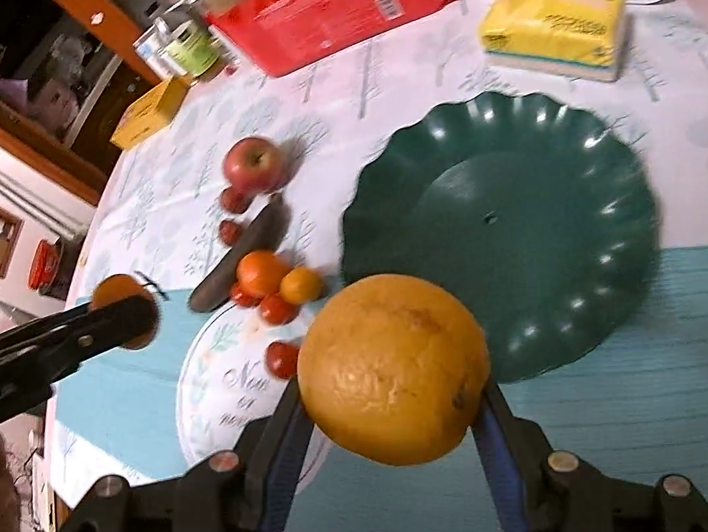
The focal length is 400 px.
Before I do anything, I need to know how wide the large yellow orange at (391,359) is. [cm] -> 4.7 cm
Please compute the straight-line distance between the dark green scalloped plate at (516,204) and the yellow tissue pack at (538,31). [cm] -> It comes to 17.0 cm.
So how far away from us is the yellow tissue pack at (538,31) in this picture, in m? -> About 0.296 m from the camera.
